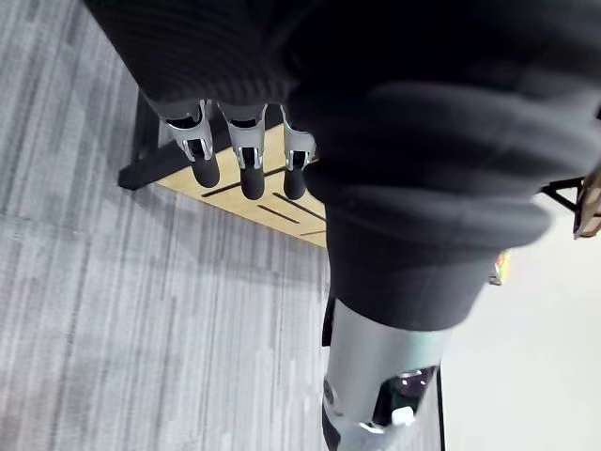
### how much farther is the point at (29, 297) compared to the point at (322, 166)
(in mm) Answer in a sentence.
The gap is 416 millimetres.

### Give the 3D distance separating the point at (322, 166) and the point at (406, 292). (in mm) Answer in a sentence.
The distance is about 35 millimetres.

### depth from camera for the point at (295, 276)
(in mm) Tell me briefly.
Roughly 1066 millimetres.

### The point at (22, 21) is further than the point at (307, 174) by how much? (in mm) Tell me briefly.
Looks like 425 millimetres.

### What's the camera depth reading for the point at (406, 292)? (in mm) Answer in a sentence.
The depth is 66 millimetres.

### What's the depth to the point at (193, 424)? (in mm) Tell me briefly.
Close to 701 millimetres.

